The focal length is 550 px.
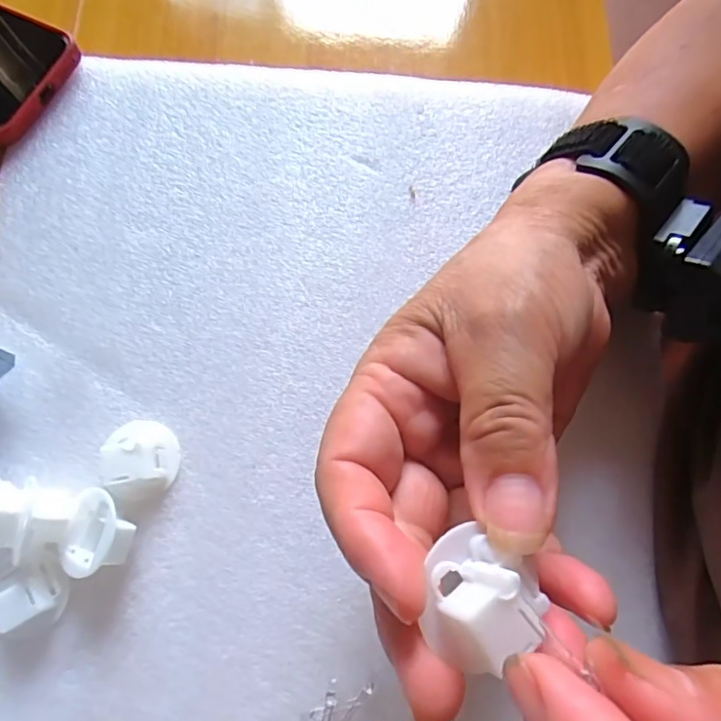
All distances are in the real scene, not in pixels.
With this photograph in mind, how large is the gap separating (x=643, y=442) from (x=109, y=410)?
0.235 m

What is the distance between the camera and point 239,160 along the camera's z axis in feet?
0.900

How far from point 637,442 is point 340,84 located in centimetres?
22.8

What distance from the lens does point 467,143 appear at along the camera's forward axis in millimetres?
281

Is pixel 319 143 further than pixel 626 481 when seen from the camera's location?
Yes

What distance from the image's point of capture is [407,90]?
28.7cm

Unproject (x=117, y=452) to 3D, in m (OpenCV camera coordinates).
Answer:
(-0.099, 0.037, 0.222)

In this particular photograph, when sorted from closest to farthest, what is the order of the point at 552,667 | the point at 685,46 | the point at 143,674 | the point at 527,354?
the point at 552,667 < the point at 527,354 < the point at 143,674 < the point at 685,46

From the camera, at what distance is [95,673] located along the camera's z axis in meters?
0.217

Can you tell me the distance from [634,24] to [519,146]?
1.034 m

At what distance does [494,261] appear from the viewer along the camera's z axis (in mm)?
164

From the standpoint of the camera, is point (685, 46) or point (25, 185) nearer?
point (685, 46)

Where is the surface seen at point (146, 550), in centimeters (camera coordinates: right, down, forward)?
(-8.9, 7.9, 22.8)

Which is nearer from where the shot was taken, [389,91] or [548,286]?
[548,286]

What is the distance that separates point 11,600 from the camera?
209mm

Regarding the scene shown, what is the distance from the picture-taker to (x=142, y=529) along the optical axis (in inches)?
9.04

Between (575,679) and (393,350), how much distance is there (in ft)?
0.306

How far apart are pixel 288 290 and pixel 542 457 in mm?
157

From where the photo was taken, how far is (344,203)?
0.888ft

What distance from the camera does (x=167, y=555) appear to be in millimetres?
228

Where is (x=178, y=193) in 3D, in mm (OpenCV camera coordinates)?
(-89, -82, 269)

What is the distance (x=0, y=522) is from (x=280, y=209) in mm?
177

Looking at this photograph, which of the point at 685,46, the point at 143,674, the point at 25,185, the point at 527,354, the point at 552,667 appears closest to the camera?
the point at 552,667
